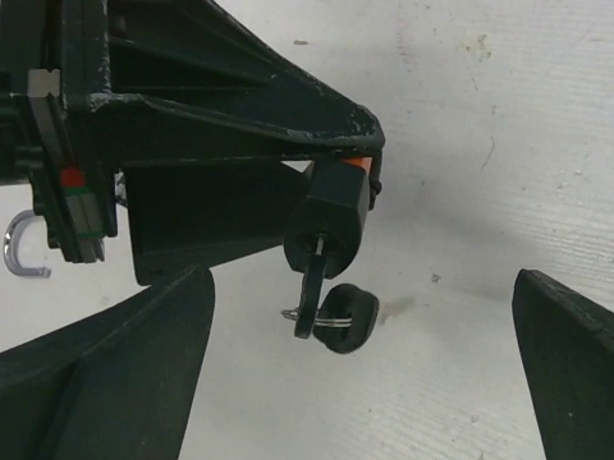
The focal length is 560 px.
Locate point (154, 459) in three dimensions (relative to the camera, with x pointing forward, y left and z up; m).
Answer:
(0.116, 0.030, -0.046)

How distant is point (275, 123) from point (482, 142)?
0.156 meters

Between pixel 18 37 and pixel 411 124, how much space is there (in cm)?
20.9

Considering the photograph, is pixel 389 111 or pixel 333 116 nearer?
pixel 333 116

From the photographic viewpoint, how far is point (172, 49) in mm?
168

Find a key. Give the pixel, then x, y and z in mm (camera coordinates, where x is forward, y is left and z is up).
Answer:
(315, 280), at (162, -3, -15)

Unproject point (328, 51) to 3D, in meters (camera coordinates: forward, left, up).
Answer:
(0.352, -0.014, 0.114)

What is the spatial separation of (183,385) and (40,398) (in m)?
0.056

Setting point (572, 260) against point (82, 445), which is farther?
point (572, 260)

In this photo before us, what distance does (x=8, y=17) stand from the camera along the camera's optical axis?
0.480 ft

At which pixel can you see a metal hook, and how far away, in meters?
[10, 249], 0.501 meters

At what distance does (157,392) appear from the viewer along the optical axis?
117 millimetres

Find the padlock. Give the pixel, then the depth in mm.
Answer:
(337, 208), 157 mm

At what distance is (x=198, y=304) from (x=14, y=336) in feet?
1.314

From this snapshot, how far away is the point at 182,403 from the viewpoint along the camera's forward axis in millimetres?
131

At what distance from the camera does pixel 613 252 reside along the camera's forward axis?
0.769ft

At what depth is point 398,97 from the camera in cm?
31.6

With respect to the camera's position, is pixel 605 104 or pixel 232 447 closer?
pixel 605 104

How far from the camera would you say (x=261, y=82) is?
0.167 m

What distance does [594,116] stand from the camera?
0.820ft
